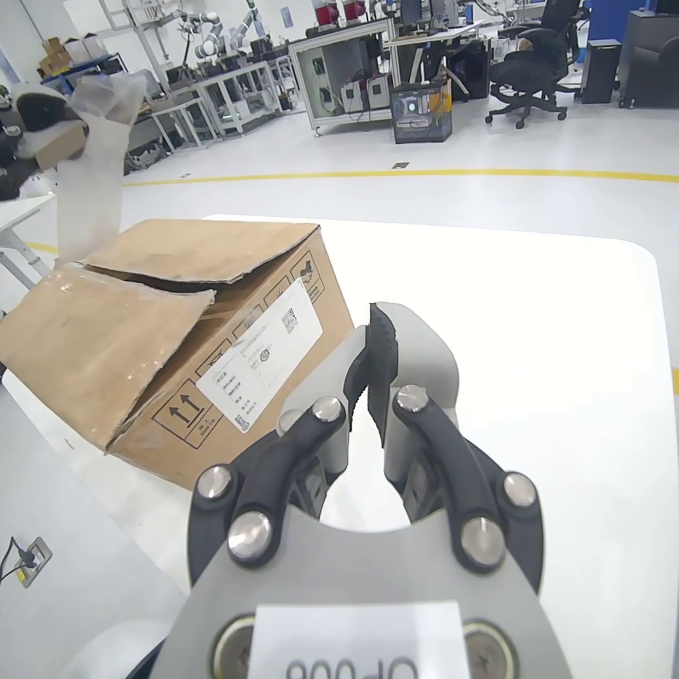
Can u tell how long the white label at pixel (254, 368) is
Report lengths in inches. 5.0 in, roughly.
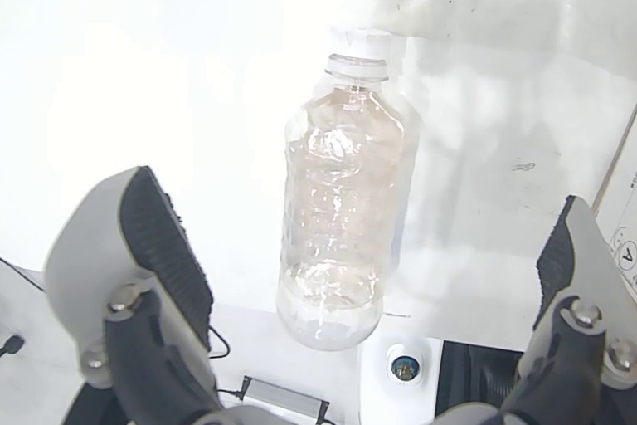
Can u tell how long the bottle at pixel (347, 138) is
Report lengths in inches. 6.8 in, roughly.
